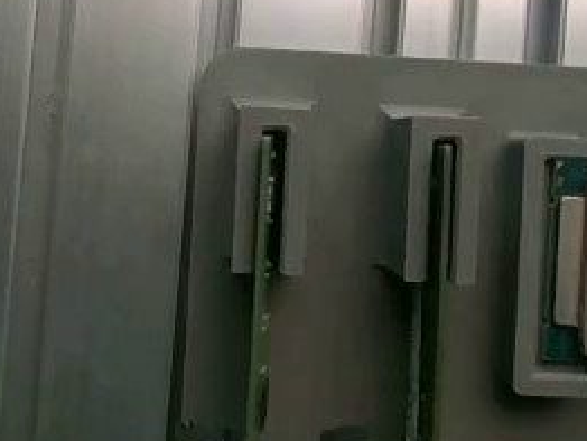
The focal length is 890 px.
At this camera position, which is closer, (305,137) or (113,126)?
(305,137)

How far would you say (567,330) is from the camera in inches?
8.08

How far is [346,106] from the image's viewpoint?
20.8 cm

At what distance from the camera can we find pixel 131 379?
0.214 meters

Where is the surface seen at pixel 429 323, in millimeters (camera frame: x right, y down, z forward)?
(28, 21, 192)

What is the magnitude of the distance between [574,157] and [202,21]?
0.301 feet

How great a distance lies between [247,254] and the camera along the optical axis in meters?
0.187

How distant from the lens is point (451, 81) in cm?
21.0

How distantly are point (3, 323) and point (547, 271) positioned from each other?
0.127 m

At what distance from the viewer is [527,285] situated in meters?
0.204

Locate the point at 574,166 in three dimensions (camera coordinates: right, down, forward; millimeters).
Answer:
(63, -12, 202)

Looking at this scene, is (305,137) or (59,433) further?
(59,433)

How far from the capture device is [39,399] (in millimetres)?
212

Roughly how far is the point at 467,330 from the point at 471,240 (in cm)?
3.2

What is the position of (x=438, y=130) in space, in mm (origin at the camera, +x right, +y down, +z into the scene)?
(30, -19, 186)

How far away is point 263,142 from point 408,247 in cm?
3.8

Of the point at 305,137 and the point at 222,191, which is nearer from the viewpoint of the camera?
the point at 305,137

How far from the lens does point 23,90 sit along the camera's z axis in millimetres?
207

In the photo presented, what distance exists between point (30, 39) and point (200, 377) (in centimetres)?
9.1

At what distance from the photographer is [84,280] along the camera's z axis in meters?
0.211

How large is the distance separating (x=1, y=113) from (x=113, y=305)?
0.054m
